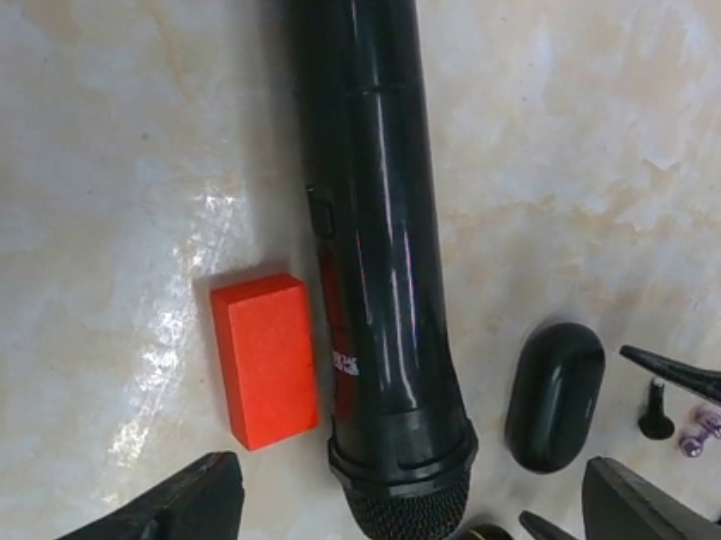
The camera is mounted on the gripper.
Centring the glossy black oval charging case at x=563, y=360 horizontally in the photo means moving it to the left.
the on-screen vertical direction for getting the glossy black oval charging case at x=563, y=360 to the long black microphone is down
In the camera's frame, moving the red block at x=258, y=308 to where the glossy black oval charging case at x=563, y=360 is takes 10.5 centimeters to the right, 1.3 centimeters down and 8.4 centimeters forward.
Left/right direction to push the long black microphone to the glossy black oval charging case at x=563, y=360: right.
